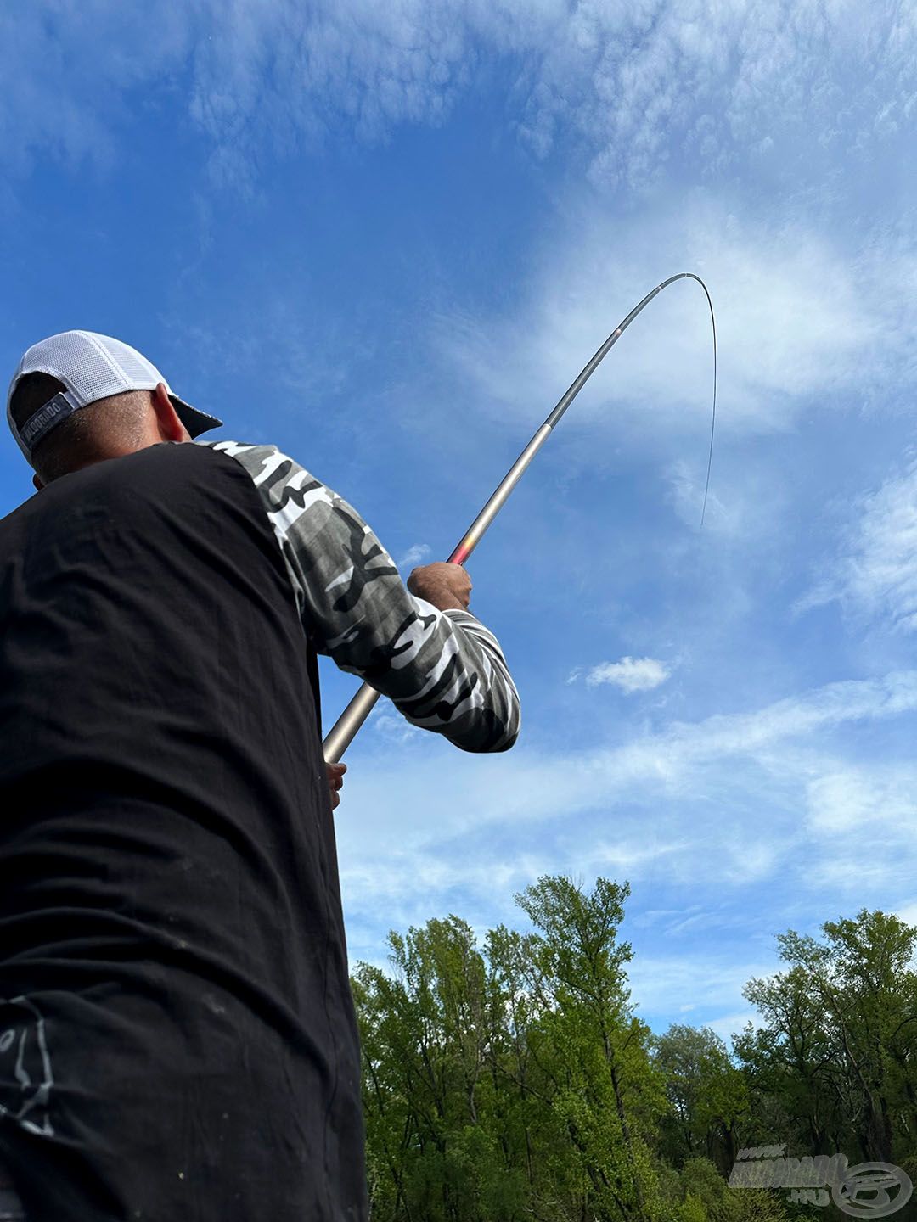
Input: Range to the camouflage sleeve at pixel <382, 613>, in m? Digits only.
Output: 1.462
